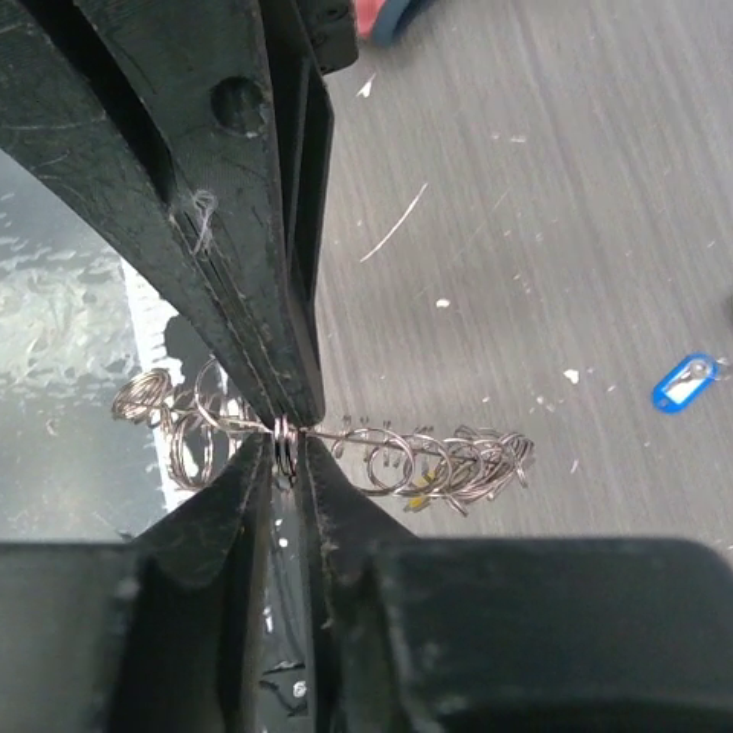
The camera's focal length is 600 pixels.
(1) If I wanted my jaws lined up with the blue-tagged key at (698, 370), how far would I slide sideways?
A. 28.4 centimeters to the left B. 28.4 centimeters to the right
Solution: B. 28.4 centimeters to the right
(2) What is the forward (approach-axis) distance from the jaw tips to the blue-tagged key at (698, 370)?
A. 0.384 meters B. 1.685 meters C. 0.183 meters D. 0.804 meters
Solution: C. 0.183 meters
